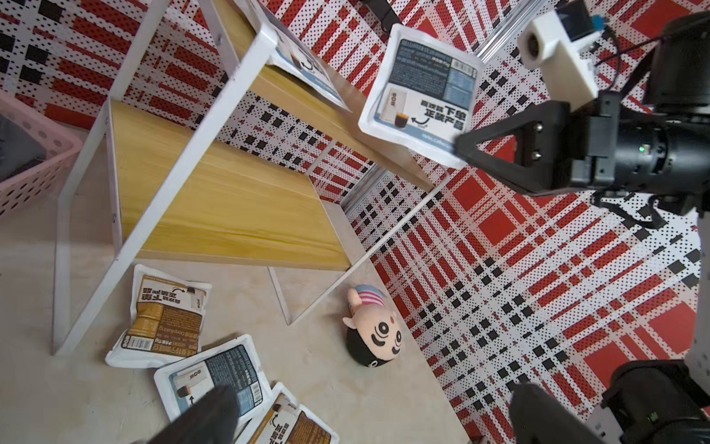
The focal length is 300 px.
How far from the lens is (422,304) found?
33.51 inches

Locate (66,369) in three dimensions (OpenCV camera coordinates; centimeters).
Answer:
(-28.3, 13.7, 30.8)

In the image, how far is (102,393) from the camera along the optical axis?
31.3 centimetres

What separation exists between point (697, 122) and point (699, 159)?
0.03m

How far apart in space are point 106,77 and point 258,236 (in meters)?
0.39

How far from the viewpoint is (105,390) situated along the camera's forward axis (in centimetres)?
31.6

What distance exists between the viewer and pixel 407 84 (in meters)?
0.27

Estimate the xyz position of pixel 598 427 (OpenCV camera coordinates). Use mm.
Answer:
(288, 228, 326)

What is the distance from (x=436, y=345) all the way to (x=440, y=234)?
0.968 ft

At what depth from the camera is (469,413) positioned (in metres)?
0.74

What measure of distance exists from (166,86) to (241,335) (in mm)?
432

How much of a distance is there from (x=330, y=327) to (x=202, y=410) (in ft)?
1.75

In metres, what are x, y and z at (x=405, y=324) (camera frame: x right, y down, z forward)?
(0.140, 0.262, 0.796)

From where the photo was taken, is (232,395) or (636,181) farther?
(636,181)

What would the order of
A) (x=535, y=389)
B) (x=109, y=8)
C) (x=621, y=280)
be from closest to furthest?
(x=535, y=389), (x=109, y=8), (x=621, y=280)

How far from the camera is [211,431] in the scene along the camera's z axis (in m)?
0.09

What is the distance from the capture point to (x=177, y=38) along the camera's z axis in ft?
1.67

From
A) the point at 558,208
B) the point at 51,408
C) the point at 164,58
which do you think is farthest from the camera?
the point at 558,208

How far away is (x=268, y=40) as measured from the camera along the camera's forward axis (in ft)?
0.59

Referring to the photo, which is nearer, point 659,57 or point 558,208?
point 659,57

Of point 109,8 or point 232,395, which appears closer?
point 232,395

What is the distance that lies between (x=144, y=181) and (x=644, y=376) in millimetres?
573

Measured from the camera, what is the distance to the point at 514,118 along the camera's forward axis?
0.775ft
